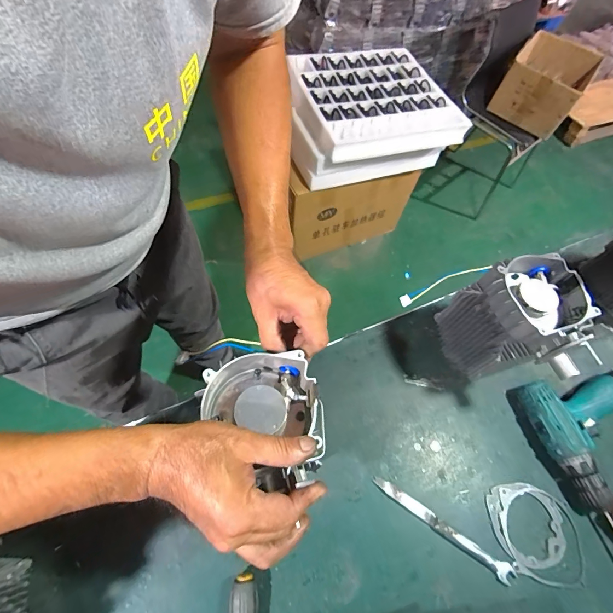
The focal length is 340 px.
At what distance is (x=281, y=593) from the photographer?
422 mm

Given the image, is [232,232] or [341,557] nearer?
[341,557]

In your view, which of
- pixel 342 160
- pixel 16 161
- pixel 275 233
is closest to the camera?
pixel 16 161

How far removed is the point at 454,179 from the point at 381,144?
105.5cm

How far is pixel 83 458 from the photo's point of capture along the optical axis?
0.786ft

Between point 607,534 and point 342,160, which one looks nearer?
point 607,534

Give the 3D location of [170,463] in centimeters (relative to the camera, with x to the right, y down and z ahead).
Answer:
(-10.3, 11.9, 25.7)

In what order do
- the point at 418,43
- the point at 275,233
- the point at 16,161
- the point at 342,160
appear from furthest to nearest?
the point at 418,43
the point at 342,160
the point at 275,233
the point at 16,161

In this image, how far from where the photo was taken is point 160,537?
0.437 m

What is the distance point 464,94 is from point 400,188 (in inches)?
25.27

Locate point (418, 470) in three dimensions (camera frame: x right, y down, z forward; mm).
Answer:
(168, 246, 505)

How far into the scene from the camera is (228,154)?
0.381 metres

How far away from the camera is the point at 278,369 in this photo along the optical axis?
1.256ft

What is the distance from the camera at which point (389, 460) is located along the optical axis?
20.10 inches

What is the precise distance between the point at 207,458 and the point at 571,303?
19.54 inches

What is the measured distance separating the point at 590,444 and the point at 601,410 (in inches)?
2.58

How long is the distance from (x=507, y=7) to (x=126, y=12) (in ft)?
6.724

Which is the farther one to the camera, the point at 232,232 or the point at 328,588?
the point at 232,232

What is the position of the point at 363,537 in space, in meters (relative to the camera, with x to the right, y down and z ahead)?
(0.077, 0.314, 0.460)

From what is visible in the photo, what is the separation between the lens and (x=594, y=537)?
483 mm

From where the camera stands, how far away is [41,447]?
232 millimetres

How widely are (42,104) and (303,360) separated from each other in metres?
0.278

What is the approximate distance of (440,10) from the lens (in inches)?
55.78
